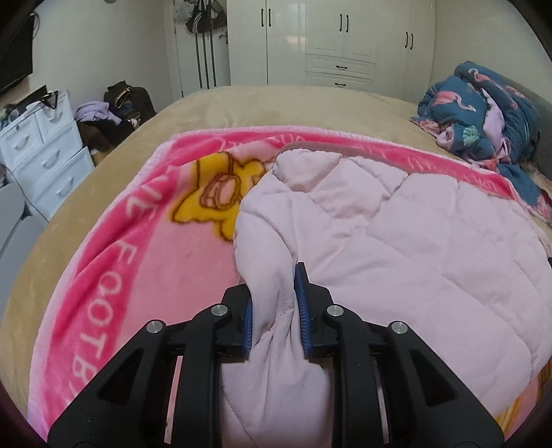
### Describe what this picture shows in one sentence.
A black gripper is pinching a pale pink blanket over a brighter pink patterned one on a tan-covered bed, with white cabinets in the background.

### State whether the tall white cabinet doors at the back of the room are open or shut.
Shut

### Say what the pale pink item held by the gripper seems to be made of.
It seems to be made of soft, fuzzy fabric such as fleece.

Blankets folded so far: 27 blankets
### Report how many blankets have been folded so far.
27 blankets

### Compare the depth of the tan bedspread @ [242, 103] and the pink fleece blanket @ [114, 262]; which is closer to the camera?
I'd say the pink fleece blanket.

